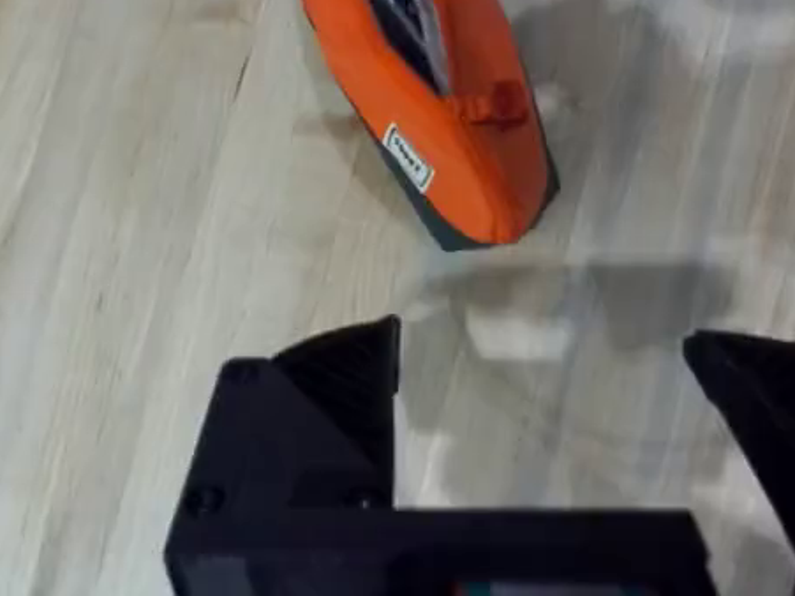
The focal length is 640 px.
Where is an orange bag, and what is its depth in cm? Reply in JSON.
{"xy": [408, 20], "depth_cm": 29.8}
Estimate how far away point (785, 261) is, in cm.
34.0
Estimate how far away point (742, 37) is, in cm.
35.3
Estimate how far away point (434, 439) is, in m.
0.372
